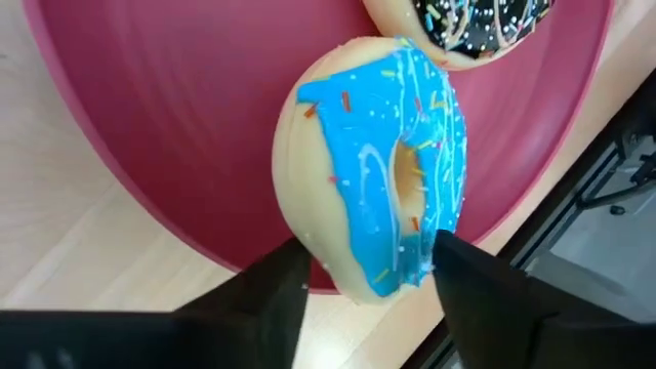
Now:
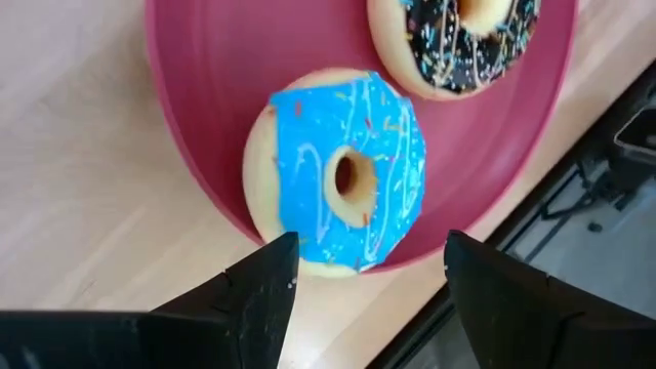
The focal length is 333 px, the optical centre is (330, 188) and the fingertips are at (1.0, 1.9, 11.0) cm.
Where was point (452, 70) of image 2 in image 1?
[467, 24]
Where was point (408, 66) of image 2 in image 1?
[410, 23]
